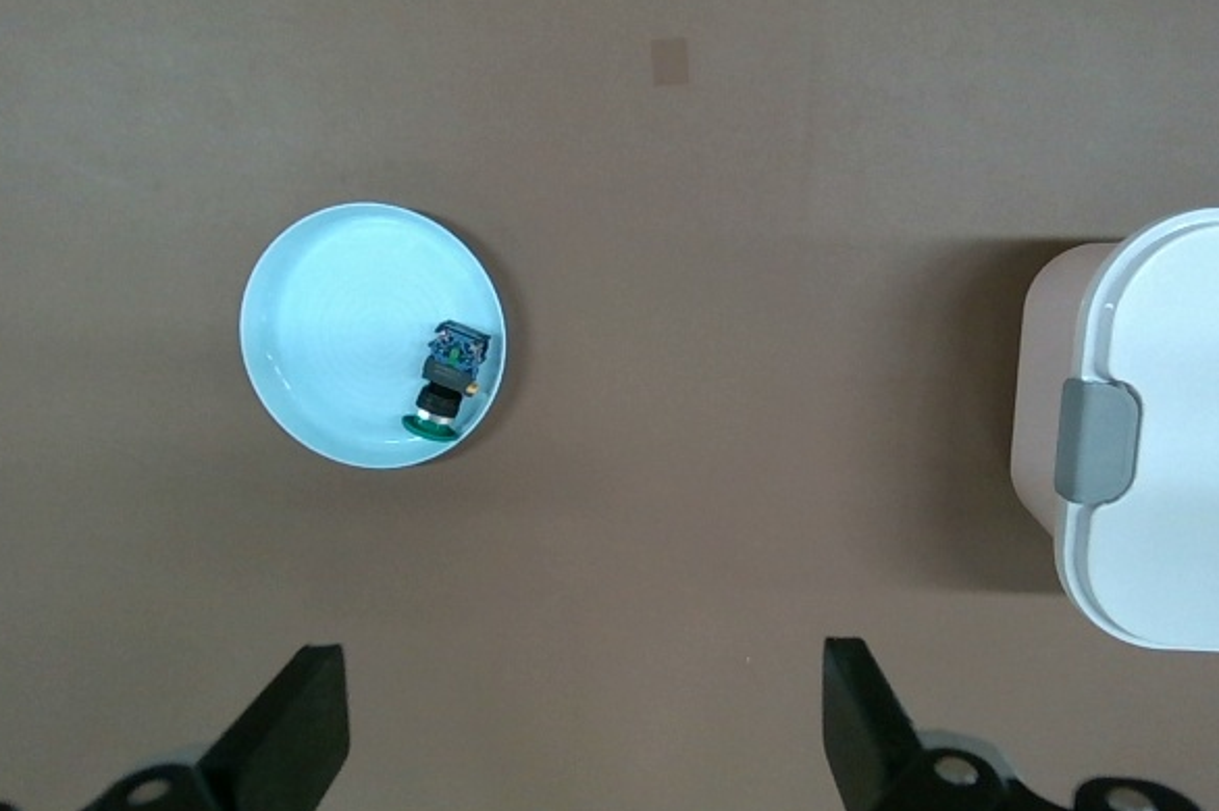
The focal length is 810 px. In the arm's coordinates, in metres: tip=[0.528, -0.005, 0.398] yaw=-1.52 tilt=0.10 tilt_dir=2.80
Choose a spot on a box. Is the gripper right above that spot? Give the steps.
Box: pixel (1197, 446)
Spot straight below the gripper: (649, 333)
Error right in the image ≈ 0.284 m
Error up in the image ≈ -0.036 m
Image right, in the arm's axes = (cos(yaw), sin(yaw)) = (cos(-1.52), sin(-1.52)) = (0.051, -0.999)
Image up, in the arm's axes = (-sin(yaw), cos(yaw)) = (0.999, 0.051)
Move = error right * image right + error up * image up = 0.284 * (0.051, -0.999) + (-0.036) * (0.999, 0.051) = (-0.021, -0.286) m
New position = tip + move = (0.528, -0.005) + (-0.021, -0.286) = (0.507, -0.291) m
Length of the move = sqrt((-0.021)^2 + (-0.286)^2) = 0.287 m
Lined up (within 0.02 m)? 0.287 >= 0.02, so no
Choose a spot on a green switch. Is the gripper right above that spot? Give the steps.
Green switch: pixel (448, 381)
Spot straight below the gripper: (649, 333)
Error right in the image ≈ -0.134 m
Error up in the image ≈ -0.025 m
Image right, in the arm's axes = (cos(yaw), sin(yaw)) = (cos(-1.52), sin(-1.52)) = (0.051, -0.999)
Image up, in the arm's axes = (-sin(yaw), cos(yaw)) = (0.999, 0.051)
Move = error right * image right + error up * image up = -0.134 * (0.051, -0.999) + (-0.025) * (0.999, 0.051) = (-0.032, 0.133) m
New position = tip + move = (0.528, -0.005) + (-0.032, 0.133) = (0.496, 0.128) m
Length of the move = sqrt((-0.032)^2 + 0.133^2) = 0.137 m
Lined up (within 0.02 m)? 0.137 >= 0.02, so no
